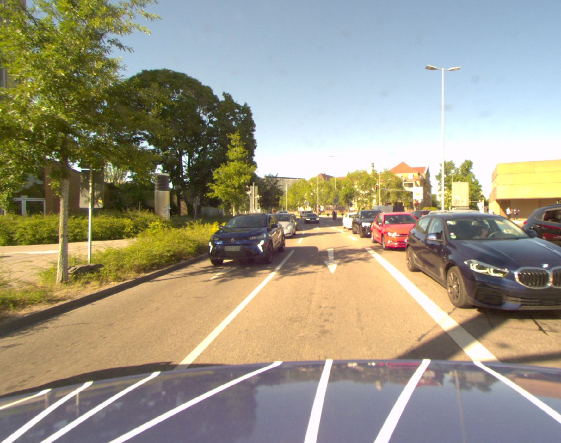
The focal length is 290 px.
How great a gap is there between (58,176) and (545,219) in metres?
11.0

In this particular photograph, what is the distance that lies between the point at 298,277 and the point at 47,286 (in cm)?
524

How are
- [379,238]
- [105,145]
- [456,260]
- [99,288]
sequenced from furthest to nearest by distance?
[379,238] > [99,288] > [105,145] > [456,260]

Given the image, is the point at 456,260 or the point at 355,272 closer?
the point at 456,260

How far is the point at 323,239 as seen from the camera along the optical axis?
17324 mm

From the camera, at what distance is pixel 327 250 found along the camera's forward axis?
12.3 meters

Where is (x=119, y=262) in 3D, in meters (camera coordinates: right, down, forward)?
(-4.03, 1.07, 8.39)

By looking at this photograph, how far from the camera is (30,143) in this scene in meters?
6.20

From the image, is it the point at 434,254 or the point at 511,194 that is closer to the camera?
the point at 434,254

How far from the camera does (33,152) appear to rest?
6510 mm

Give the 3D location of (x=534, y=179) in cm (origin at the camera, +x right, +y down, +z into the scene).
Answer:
(3182, -528, 3080)

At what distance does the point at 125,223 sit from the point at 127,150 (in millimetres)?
11725

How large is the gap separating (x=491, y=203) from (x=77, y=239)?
58.4 metres

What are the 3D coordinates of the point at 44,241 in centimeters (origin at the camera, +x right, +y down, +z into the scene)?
(-1083, 94, 1589)

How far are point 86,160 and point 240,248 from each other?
152 inches

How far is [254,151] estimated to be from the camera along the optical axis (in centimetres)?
3925

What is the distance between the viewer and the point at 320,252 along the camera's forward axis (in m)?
11.8

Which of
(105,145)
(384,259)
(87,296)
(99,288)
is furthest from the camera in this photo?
(384,259)

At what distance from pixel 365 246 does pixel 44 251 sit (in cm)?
1351

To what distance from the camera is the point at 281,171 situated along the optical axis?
40.5 metres

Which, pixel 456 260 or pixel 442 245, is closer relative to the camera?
pixel 456 260

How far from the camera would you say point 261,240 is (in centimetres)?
865

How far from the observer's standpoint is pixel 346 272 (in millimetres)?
7668
